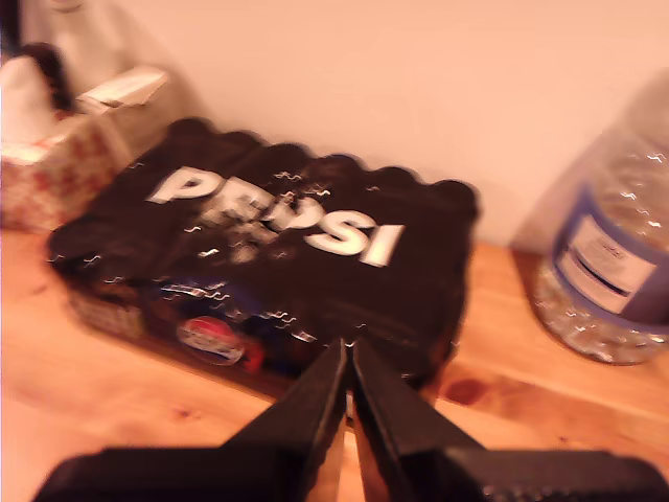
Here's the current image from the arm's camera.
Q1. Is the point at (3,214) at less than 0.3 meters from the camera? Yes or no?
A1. no

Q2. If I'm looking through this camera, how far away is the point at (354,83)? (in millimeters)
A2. Its depth is about 527 millimeters.

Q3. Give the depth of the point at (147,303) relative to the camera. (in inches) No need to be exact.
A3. Close to 17 inches.

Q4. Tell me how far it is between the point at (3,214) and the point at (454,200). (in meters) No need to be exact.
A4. Roughly 0.58 meters.

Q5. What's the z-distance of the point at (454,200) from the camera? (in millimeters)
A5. That's 497 millimeters.

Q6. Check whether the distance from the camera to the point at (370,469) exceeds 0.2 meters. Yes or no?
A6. no

